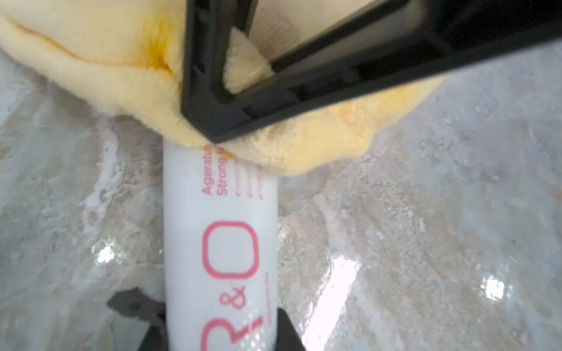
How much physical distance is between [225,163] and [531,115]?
16.1 cm

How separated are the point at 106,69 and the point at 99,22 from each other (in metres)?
0.01

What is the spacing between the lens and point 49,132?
9.9 cm

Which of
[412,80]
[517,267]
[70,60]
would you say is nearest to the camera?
[412,80]

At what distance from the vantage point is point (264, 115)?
8.2 centimetres

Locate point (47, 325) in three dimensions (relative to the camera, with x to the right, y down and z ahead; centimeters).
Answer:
(-6.8, 4.0, 8.9)

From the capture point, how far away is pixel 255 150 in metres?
0.09

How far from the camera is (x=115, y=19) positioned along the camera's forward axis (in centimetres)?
7.9

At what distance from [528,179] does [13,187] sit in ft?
0.67

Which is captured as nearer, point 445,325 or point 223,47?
point 223,47

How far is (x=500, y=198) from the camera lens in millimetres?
158

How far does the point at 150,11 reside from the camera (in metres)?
0.08

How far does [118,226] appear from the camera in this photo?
10.1 centimetres

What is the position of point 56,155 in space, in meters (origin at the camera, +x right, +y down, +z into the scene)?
(-0.076, -0.006, 0.099)

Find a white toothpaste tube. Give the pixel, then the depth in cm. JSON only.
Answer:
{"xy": [220, 245], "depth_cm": 8.5}

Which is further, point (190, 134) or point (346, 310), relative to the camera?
point (346, 310)

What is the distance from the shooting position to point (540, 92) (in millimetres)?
185

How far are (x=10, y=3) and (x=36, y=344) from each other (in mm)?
93
